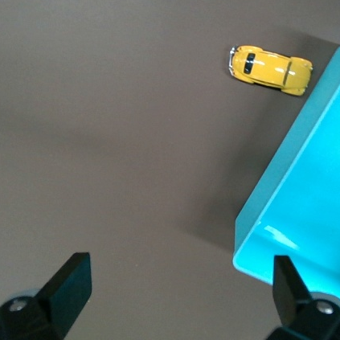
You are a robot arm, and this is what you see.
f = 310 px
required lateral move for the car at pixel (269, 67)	right
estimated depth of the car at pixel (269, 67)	39.2 cm
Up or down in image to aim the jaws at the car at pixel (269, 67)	up
